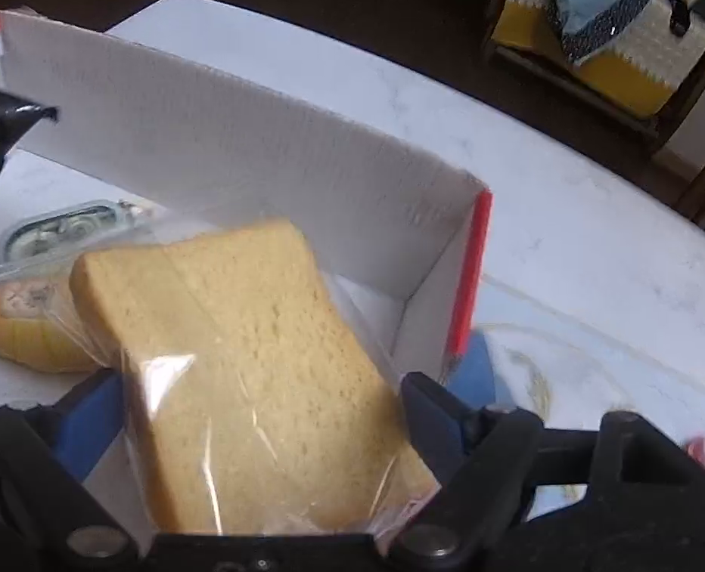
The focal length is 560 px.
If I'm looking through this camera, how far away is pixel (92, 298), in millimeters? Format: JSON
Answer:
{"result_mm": 131}
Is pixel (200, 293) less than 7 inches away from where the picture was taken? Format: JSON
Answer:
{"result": true}
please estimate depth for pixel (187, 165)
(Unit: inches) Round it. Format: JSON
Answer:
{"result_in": 12}
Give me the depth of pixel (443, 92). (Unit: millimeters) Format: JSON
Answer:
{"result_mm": 475}
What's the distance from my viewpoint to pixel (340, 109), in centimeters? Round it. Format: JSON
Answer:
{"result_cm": 42}
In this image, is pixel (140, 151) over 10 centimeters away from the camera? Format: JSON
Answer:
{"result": true}
